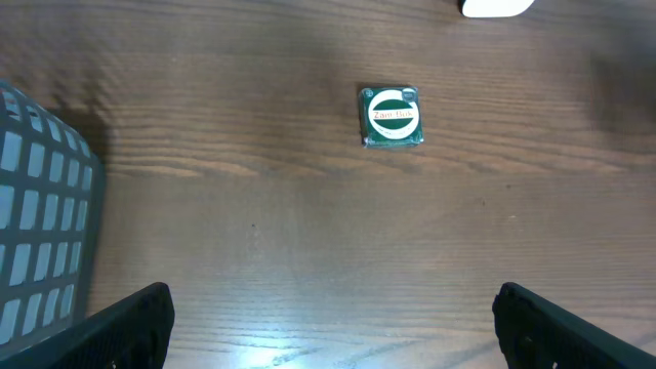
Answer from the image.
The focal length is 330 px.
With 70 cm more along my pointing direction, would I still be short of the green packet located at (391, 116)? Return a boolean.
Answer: false
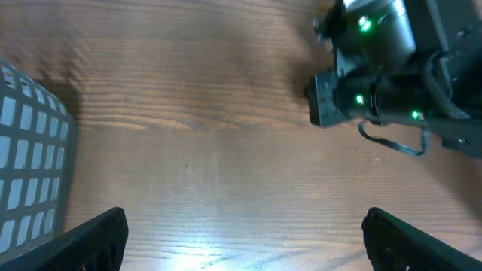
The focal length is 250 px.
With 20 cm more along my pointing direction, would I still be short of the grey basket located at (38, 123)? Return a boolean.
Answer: false
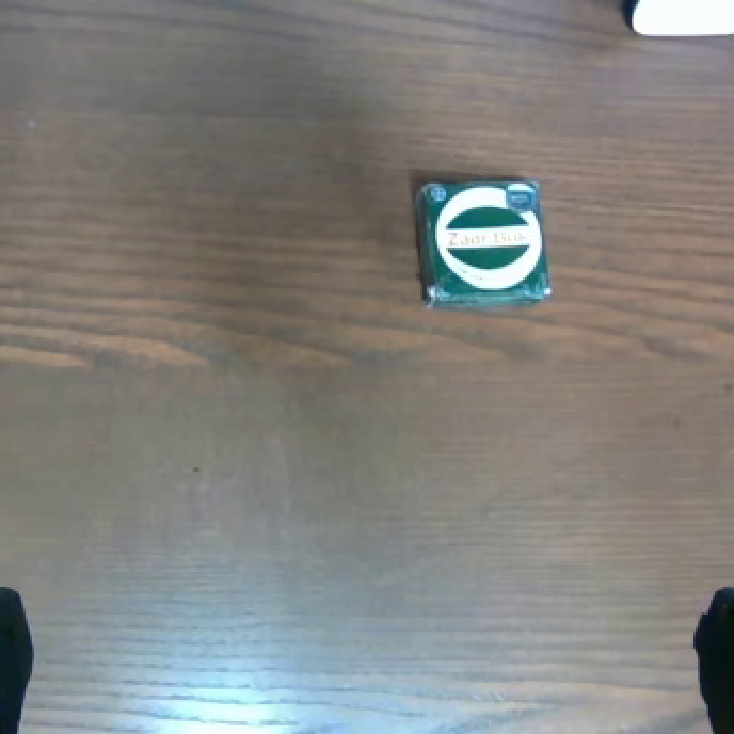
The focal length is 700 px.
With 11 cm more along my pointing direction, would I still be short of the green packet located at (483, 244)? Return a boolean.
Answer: true
